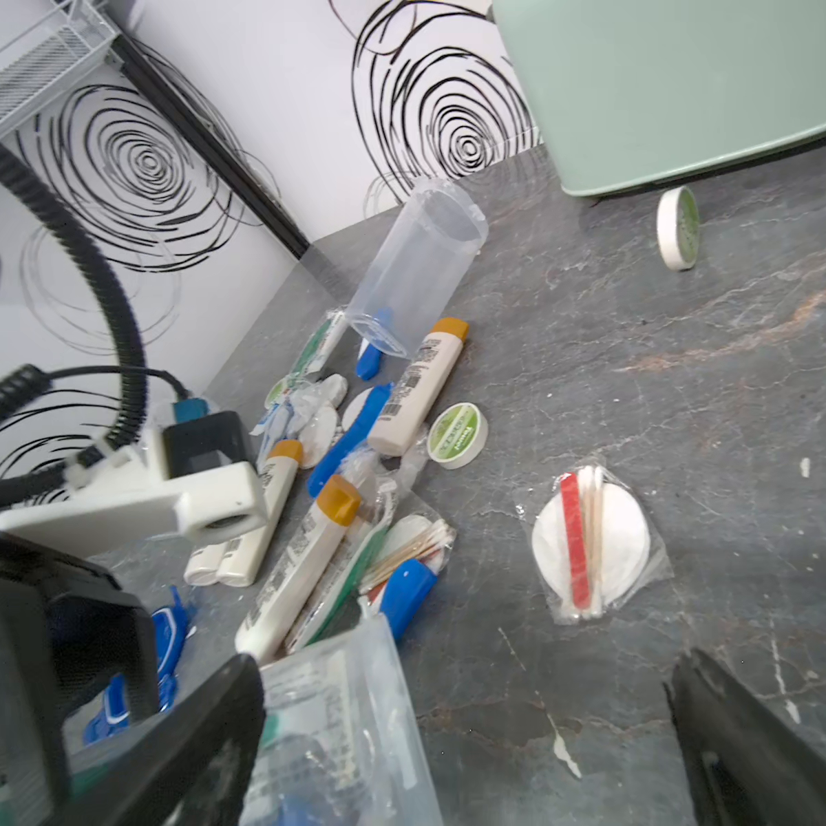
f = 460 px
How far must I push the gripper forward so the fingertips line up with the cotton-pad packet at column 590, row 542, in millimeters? 112
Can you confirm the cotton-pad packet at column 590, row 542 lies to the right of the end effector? yes
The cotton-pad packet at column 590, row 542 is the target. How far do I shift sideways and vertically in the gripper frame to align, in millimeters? 58 right / 66 down
